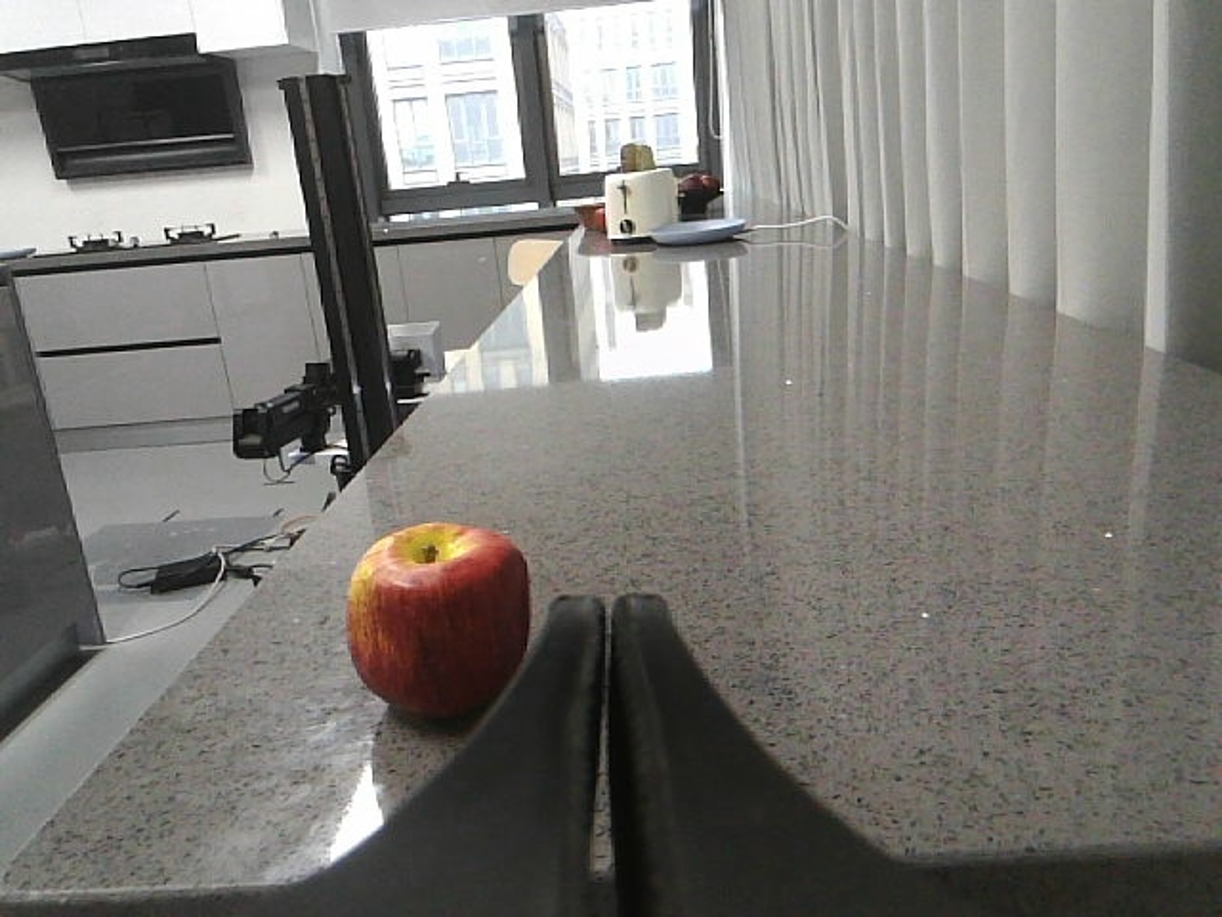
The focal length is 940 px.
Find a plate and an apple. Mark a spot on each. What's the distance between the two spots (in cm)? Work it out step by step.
Plate: pixel (697, 230), depth: about 214.7 cm
Apple: pixel (442, 616), depth: about 34.1 cm
Gap in the image plane: about 58.1 cm
Depth gap = 214.7 - 34.1 = 180.6 cm
Straight-line distance = sqrt(gap in the image plane^2 + depth gap^2) = sqrt(58.1^2 + 180.6^2) = 189.7 cm
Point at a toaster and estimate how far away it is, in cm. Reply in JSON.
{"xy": [642, 199], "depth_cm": 226.3}
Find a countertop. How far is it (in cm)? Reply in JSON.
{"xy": [858, 572], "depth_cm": 45.9}
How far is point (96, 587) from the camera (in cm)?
280.3
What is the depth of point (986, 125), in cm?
119.2
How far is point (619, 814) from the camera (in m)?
0.092
